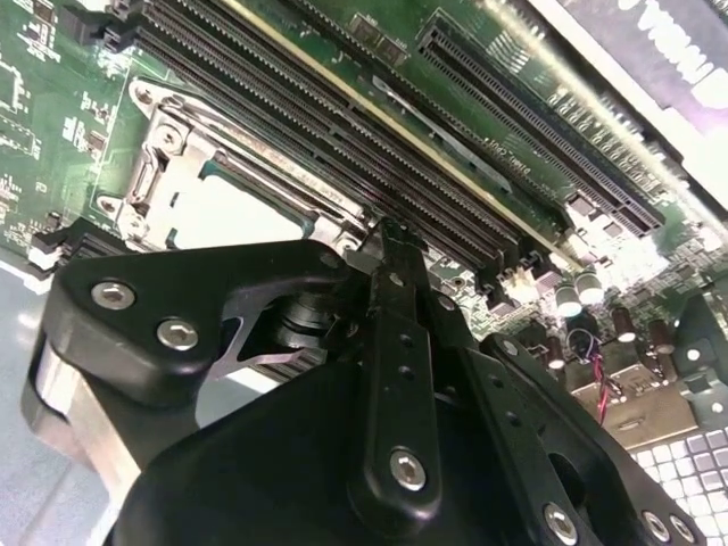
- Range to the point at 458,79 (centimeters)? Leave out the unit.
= 11.3
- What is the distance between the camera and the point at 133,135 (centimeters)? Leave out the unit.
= 15.2
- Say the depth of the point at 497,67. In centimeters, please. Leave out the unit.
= 11.4
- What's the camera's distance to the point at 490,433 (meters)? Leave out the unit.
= 0.077
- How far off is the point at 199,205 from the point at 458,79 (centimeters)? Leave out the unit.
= 9.7
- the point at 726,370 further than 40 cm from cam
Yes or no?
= no
